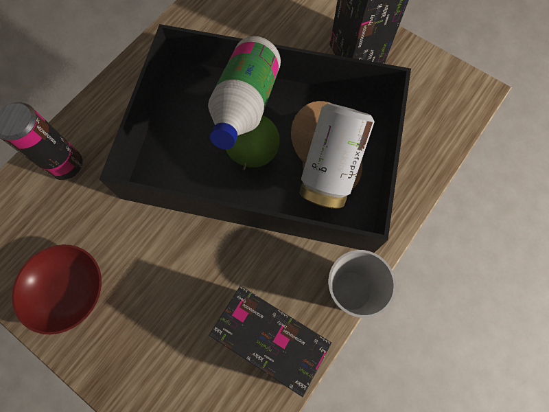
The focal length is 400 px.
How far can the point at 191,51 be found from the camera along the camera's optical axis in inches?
25.53

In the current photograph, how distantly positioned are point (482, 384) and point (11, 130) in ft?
5.033

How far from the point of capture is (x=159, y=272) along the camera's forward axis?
56.5cm

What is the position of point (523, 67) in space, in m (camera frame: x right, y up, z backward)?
(1.106, 0.615, -1.797)

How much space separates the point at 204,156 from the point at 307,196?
199 mm

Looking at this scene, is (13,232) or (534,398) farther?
(534,398)

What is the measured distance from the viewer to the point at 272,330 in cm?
46.5

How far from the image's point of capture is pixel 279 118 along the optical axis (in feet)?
2.100

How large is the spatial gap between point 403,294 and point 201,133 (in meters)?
1.120

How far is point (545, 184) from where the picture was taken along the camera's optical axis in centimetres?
161.7

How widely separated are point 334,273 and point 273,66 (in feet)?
0.943

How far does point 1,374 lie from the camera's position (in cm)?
140.3

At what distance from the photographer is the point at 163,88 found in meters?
0.660

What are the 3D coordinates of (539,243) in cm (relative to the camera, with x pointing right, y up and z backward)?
(101.0, -14.2, -154.0)

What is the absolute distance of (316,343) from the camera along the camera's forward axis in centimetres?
46.0

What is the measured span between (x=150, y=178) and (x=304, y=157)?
9.36 inches

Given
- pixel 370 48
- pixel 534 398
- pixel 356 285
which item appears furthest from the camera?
pixel 534 398

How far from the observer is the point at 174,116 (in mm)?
642

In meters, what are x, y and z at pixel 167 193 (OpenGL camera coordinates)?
(-0.139, 0.016, -0.524)

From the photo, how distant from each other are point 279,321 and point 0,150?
1.710 metres

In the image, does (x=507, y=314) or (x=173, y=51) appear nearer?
(x=173, y=51)

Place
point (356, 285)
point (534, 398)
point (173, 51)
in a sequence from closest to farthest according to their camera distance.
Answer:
point (356, 285) → point (173, 51) → point (534, 398)
